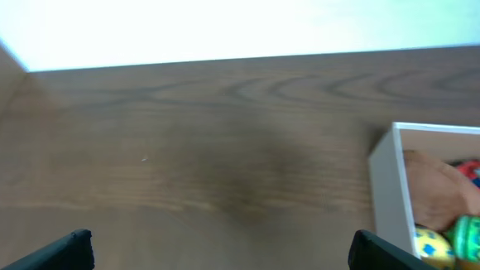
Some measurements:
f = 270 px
Input: Along the approach direction, how far must the gripper still advance to reach the brown plush at <444, 193>?
Output: 19.3 cm
Input: How far off are the gripper fingertips from the round green spoked toy at <464, 233>?
Output: 34.6 cm
Input: For alignment with the brown plush at <444, 193>, what lateral step should the arm take?
Output: right: 27.2 cm
